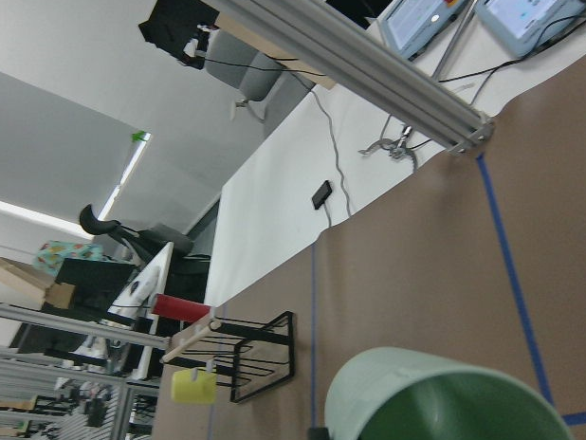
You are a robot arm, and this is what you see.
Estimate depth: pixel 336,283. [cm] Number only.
85.1
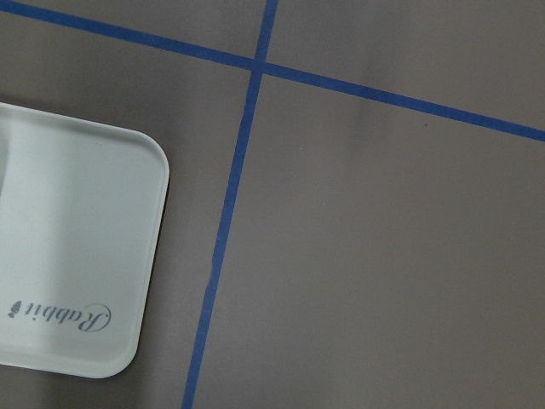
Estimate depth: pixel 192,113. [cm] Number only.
34.7
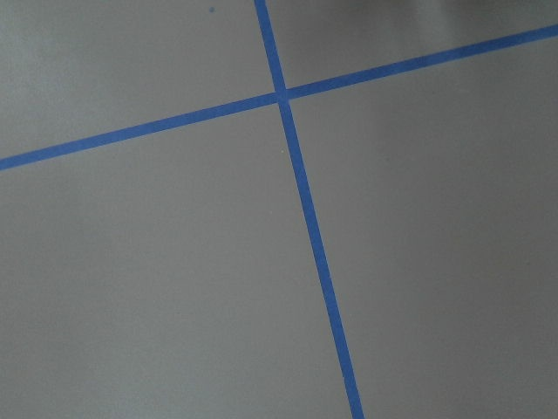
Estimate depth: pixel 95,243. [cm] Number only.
38.2
